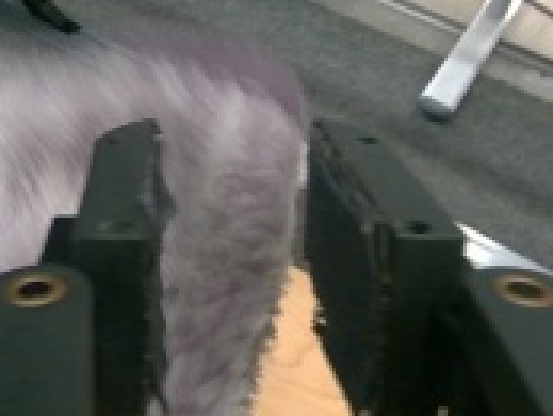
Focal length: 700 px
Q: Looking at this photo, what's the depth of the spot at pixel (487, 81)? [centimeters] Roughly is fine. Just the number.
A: 148
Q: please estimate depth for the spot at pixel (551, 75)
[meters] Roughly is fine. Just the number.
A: 1.53
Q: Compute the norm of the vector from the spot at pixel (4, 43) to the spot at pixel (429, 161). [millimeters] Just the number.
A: 873
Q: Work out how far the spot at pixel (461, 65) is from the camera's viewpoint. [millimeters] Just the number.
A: 1437
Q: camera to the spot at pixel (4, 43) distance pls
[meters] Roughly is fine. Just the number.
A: 1.35
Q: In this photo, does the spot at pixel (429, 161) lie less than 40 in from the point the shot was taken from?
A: no
